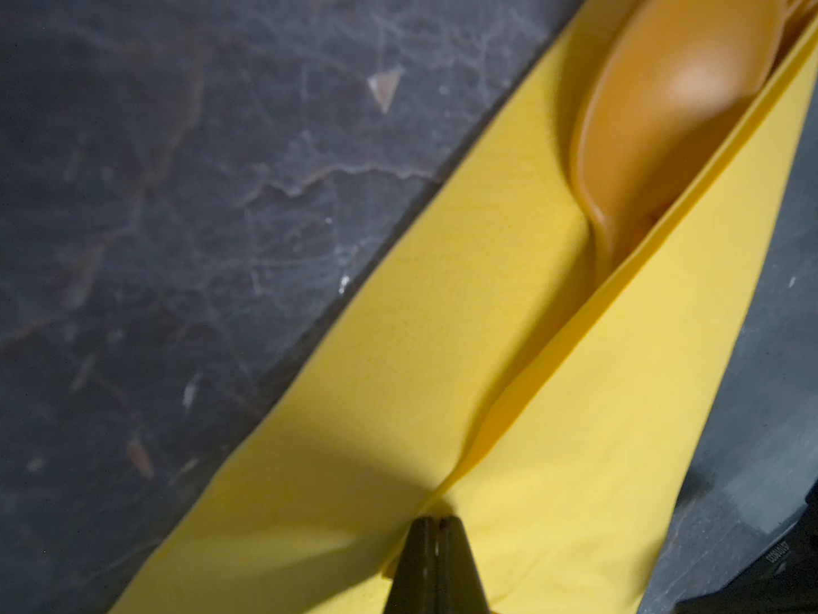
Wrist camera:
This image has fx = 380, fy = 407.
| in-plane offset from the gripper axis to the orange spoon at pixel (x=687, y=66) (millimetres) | right: 48 and up: 97 |
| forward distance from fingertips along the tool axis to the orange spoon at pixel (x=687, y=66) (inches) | 0.8 |
